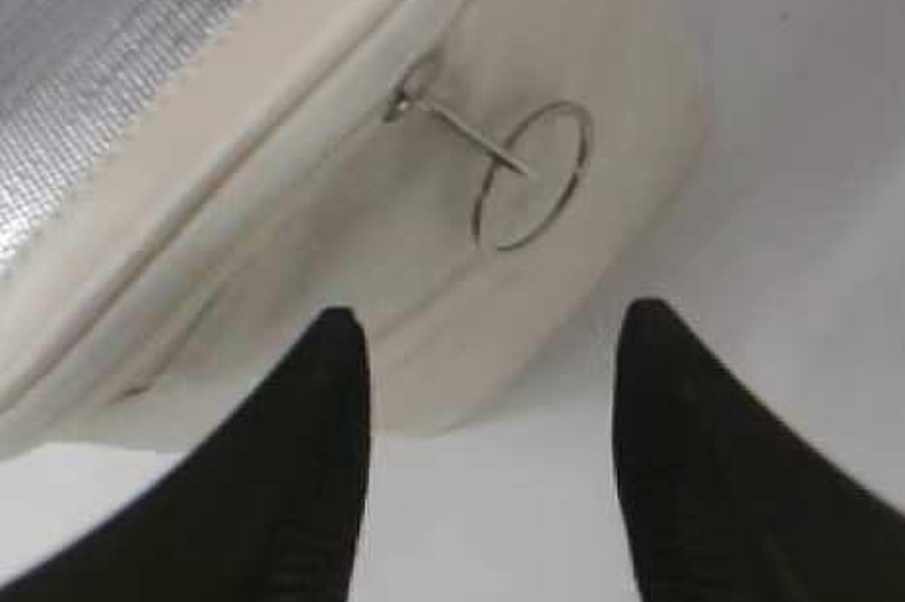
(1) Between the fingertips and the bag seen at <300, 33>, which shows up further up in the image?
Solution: the bag seen at <300, 33>
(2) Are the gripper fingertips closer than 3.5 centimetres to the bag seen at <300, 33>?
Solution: nope
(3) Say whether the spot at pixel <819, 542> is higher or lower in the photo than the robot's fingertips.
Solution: lower
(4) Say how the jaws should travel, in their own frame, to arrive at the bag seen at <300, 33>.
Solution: 2.5 centimetres left, 3.9 centimetres up and 2.3 centimetres forward
